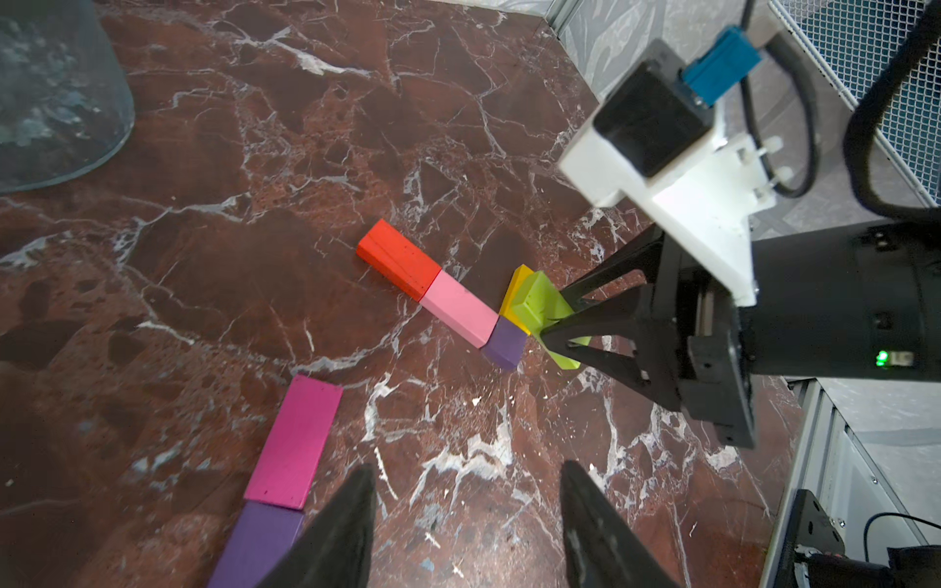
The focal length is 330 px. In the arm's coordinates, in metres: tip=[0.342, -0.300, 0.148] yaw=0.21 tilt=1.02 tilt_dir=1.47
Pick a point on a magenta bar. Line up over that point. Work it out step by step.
Magenta bar: at (294, 441)
Going straight down, the gripper lands at: (370, 478)
Gap right in the picture ≈ -0.045 m
Gap up in the picture ≈ 0.017 m
Picture right, in the arm's axes = (cos(yaw), sin(yaw)) = (cos(0.21), sin(0.21)) = (0.978, 0.208)
Picture up, in the arm's axes = (-sin(yaw), cos(yaw)) = (-0.208, 0.978)
Move = gap right × picture right + gap up × picture up = -0.045 × (0.978, 0.208) + 0.017 × (-0.208, 0.978) = (-0.048, 0.007) m
Goal = tip + move = (0.342, -0.300) + (-0.048, 0.007) = (0.294, -0.293) m
Length of the move = √((-0.048)² + 0.007²) = 0.049 m
Lined up already (within 0.02 m)? 0.049 ≥ 0.02, so no
